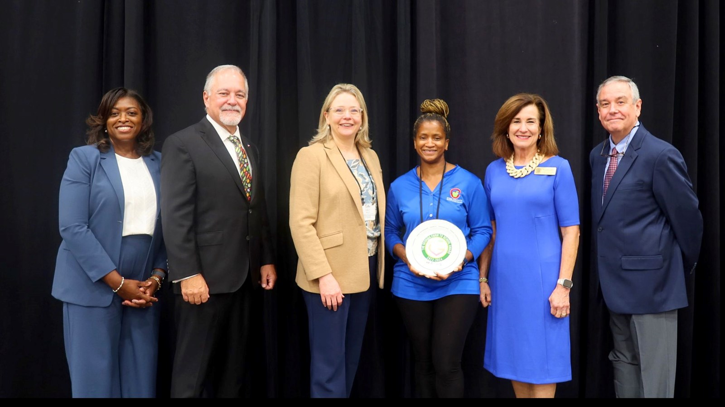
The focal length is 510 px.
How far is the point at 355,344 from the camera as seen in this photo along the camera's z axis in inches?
97.6

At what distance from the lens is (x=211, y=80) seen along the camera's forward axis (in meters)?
2.40

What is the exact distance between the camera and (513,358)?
7.75ft

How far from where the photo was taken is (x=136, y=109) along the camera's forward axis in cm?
238

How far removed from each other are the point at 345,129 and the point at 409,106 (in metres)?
0.82

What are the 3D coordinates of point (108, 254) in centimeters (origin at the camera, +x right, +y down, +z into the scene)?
(-113, 23, 229)

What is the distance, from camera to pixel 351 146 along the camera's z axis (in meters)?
2.48

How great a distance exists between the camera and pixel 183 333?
2.22m

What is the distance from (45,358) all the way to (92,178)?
56.1 inches

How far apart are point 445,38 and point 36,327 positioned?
298 cm

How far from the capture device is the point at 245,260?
2303 mm

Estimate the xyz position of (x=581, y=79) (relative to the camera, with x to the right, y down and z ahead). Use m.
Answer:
(1.30, -0.74, 3.06)

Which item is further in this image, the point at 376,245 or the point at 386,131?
the point at 386,131

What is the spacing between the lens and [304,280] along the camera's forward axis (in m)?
2.37

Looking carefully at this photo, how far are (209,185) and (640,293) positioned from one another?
2015 millimetres

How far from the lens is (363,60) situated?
3.04 meters

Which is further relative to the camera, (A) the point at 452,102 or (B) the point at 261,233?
(A) the point at 452,102

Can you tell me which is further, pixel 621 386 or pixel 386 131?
pixel 386 131

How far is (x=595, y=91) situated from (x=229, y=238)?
2.35 meters

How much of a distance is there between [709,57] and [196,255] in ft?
10.2

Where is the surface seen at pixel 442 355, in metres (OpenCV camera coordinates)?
(0.36, 0.68, 2.30)
